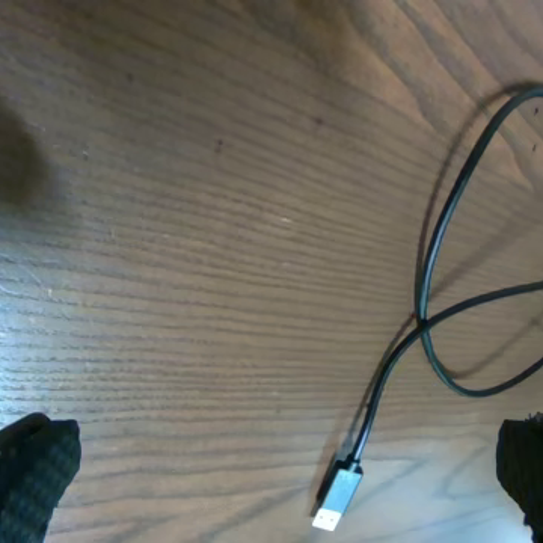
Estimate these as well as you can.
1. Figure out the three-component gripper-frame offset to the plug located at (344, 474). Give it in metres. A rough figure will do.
right 0.03; down 0.13; forward 0.11
